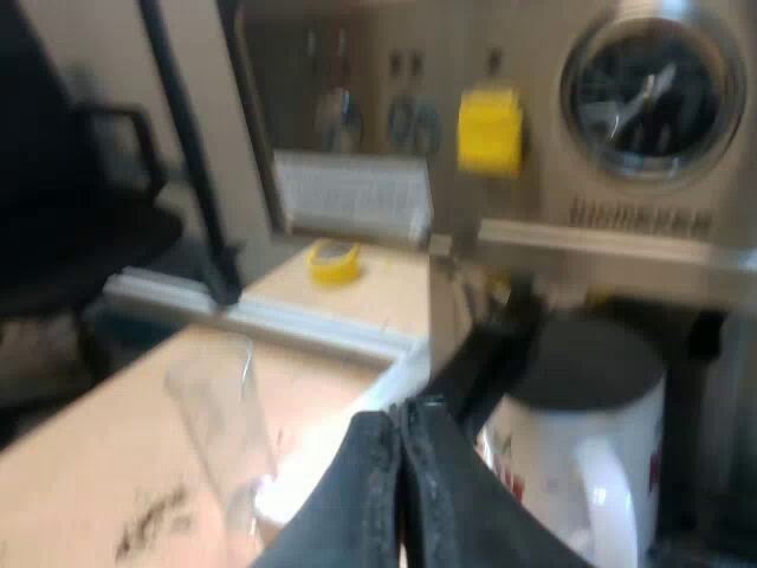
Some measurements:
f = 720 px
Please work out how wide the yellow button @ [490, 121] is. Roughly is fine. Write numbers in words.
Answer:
Twenty-one millimetres
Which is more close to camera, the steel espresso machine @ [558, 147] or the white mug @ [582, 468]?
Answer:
The steel espresso machine
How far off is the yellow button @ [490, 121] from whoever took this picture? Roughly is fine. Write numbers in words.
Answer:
Two hundred nineteen millimetres
